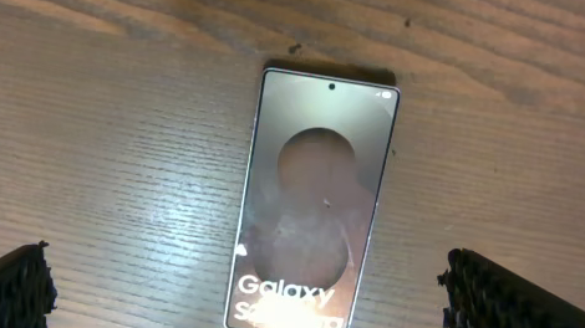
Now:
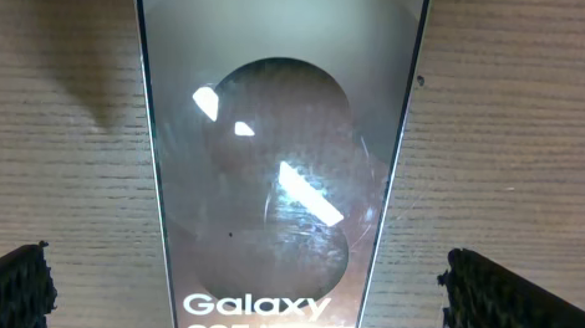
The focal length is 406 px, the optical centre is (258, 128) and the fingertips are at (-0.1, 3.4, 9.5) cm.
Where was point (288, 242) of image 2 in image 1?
[312, 244]
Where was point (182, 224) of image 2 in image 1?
[254, 221]
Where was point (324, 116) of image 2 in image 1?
[341, 163]
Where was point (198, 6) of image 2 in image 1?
[288, 98]
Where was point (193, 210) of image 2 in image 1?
[262, 213]
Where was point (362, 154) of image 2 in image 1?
[361, 189]
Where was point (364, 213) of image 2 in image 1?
[359, 227]
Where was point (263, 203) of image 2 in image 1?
[301, 214]
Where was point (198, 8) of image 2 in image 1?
[288, 99]
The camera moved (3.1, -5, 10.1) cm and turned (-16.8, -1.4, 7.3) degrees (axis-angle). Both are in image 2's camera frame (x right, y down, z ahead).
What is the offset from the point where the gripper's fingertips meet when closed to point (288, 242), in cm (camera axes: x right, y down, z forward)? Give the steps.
Match in image 1: (312, 244)
Lens distortion: small
Corrected for the turn = (312, 244) rotated by (16.8, 1.4, -7.3) degrees = (326, 114)
Shift in y = 114 - 242 = -128 px
Pixels from centre = 114 - 128 = -14 px
Depth = (focal length * move down - pixels from centre * move ahead) / shift = (406 * (-5) - (-14) * 10.1) / (-128) = (-2030 - (-141.4)) / (-128) = -1888.6 / (-128) = 14.8 cm
Right of the camera = (x - centre x) * depth / focal length = (288 - 258) * 14.8 / 406 = 1.1 cm
Down from the camera = (y - centre y) * depth / focal length = (242 - 128) * 14.8 / 406 = 4.2 cm
Offset = (right, down, depth) - fingertips = (1.1, 4.2, 14.8) - (-0.1, 3.4, 9.5) = (1.2, 0.8, 5.3) cm
Between the fingers? no
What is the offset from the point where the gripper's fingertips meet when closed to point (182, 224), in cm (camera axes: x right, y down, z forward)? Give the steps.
Match in image 1: (254, 221)
Lens distortion: small
Corrected for the turn = (254, 221) rotated by (16.8, 1.4, -7.3) degrees = (268, 100)
Shift in y = 100 - 224 = -124 px
Pixels from centre = 100 - 128 = -28 px
Depth = (focal length * move down - pixels from centre * move ahead) / shift = (406 * (-5) - (-28) * 10.1) / (-124) = (-2030 - (-282.8)) / (-124) = -1747.2 / (-124) = 14.1 cm
Right of the camera = (x - centre x) * depth / focal length = (182 - 258) * 14.1 / 406 = -2.6 cm
Down from the camera = (y - centre y) * depth / focal length = (224 - 128) * 14.1 / 406 = 3.3 cm
Offset = (right, down, depth) - fingertips = (-2.6, 3.3, 14.1) - (-0.1, 3.4, 9.5) = (-2.5, -0.1, 4.6) cm
Between the fingers? no
